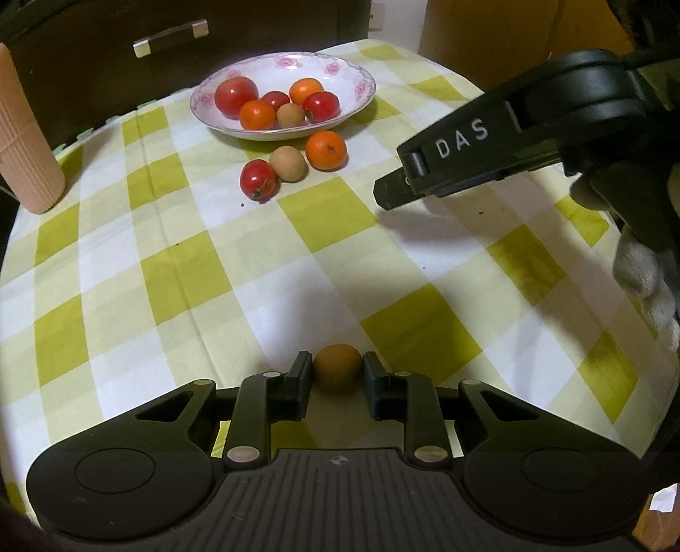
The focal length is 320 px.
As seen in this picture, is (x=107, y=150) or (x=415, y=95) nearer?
(x=107, y=150)

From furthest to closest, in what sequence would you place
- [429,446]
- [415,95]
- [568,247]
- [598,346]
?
[415,95] > [568,247] > [598,346] > [429,446]

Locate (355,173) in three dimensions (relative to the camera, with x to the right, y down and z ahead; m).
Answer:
(0.013, -0.094, 0.249)

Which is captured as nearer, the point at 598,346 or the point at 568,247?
the point at 598,346

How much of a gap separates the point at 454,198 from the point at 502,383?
0.150 metres

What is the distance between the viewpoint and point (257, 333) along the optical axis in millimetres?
179

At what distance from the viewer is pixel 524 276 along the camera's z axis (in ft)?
0.687

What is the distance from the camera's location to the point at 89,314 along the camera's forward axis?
171mm

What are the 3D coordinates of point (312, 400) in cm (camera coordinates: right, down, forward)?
(-1.4, 6.0, 16.1)

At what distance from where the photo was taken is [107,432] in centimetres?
5.7

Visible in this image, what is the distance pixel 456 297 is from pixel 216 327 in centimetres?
15.2

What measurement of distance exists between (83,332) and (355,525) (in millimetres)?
215

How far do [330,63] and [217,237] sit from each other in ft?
0.829

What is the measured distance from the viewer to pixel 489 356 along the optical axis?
0.178 metres

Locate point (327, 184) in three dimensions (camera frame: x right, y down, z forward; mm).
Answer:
(-9, -81, 241)

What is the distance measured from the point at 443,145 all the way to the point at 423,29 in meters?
1.026

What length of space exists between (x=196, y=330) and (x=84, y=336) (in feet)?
0.292

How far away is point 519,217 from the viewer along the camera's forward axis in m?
0.237

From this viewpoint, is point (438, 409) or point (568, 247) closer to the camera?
point (438, 409)

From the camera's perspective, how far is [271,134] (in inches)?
8.83

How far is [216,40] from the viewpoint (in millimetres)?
284

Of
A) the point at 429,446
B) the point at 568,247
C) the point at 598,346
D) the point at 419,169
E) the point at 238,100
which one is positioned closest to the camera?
the point at 429,446

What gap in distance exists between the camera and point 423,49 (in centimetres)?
77.8
